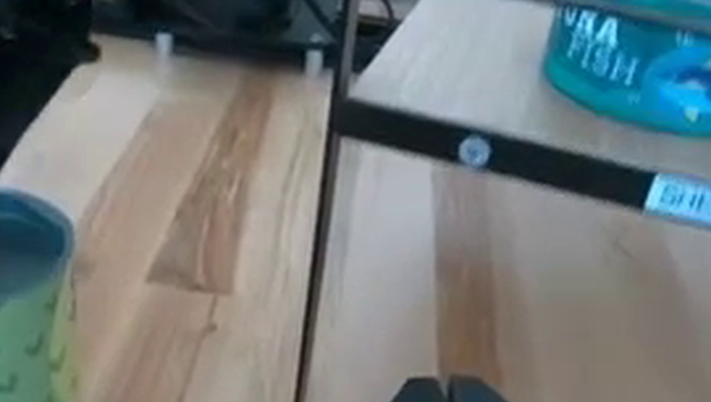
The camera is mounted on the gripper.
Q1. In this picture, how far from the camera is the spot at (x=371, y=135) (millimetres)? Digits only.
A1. 214

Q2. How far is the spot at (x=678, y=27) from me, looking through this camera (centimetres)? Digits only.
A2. 20.2

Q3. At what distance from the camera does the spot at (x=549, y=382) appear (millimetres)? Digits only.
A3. 355

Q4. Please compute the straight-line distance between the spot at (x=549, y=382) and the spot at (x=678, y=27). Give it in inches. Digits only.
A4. 7.6

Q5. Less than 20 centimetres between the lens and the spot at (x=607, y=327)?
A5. no

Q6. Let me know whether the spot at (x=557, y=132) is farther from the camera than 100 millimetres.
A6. yes

